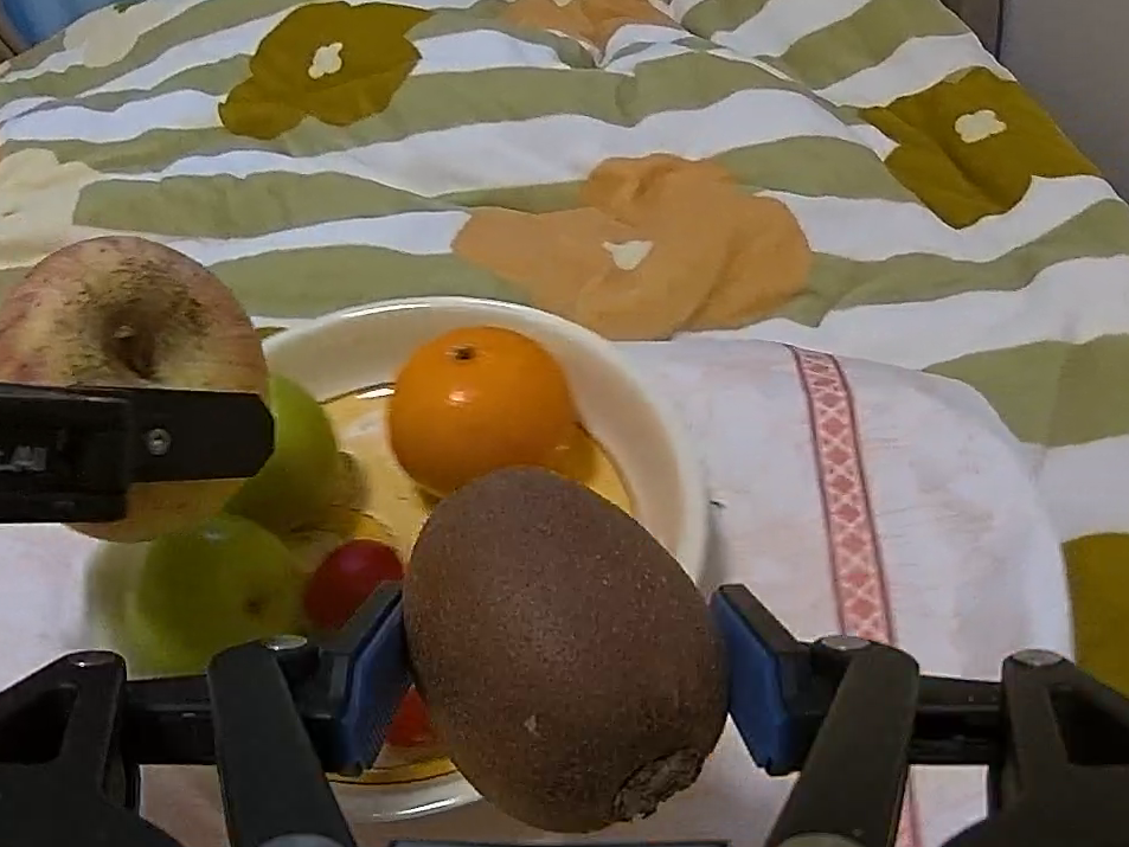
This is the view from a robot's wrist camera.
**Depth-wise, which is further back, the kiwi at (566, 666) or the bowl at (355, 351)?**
The bowl

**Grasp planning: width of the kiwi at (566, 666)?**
~4 cm

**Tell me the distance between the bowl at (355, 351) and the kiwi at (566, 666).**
~24 cm

